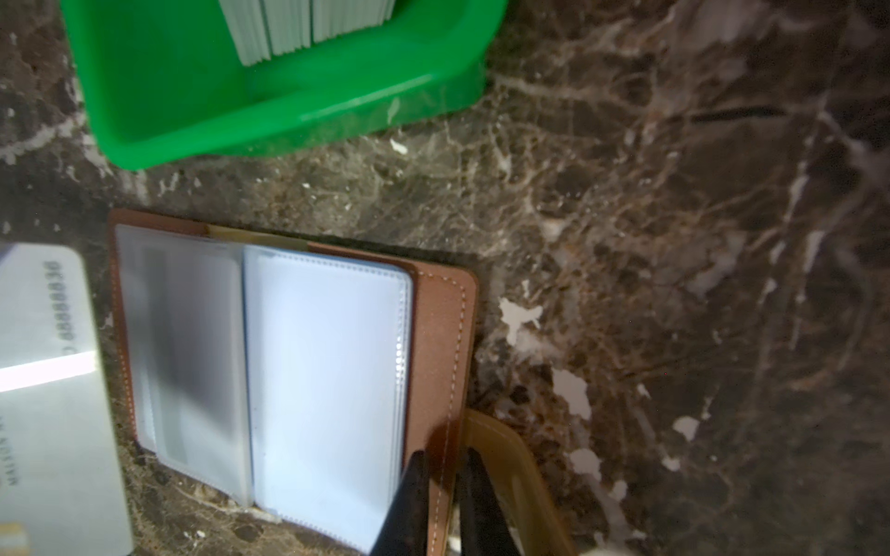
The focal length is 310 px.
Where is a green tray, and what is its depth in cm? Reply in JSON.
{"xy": [174, 99], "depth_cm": 8.2}
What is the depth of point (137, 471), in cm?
16.2
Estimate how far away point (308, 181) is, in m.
0.104
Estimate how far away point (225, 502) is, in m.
0.144
